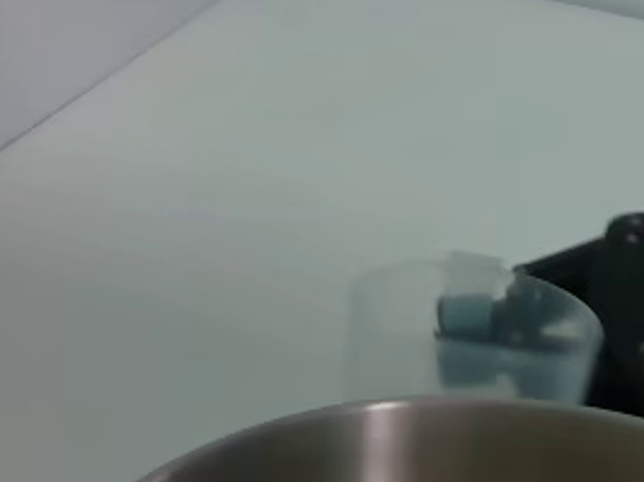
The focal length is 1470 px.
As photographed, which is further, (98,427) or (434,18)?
(434,18)

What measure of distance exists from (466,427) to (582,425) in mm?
28

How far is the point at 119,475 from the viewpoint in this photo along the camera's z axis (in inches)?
18.06

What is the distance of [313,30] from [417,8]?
0.067 meters

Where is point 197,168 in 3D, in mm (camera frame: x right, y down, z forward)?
(-53, -31, 632)

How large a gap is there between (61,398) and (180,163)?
17.1 cm

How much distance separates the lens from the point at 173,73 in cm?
71.1

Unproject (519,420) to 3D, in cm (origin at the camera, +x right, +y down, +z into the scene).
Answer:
(4.8, 4.4, 36.0)

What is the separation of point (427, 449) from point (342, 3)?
47.2cm

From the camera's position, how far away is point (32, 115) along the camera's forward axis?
648 mm

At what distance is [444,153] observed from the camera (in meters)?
0.656

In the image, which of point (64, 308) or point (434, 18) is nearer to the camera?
point (64, 308)

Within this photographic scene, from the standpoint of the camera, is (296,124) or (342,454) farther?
(296,124)

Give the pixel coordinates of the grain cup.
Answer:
[475,330]

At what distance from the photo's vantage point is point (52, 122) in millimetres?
658

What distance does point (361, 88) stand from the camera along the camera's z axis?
2.329 ft

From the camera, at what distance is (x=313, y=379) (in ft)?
1.662

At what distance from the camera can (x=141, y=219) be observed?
0.593 m
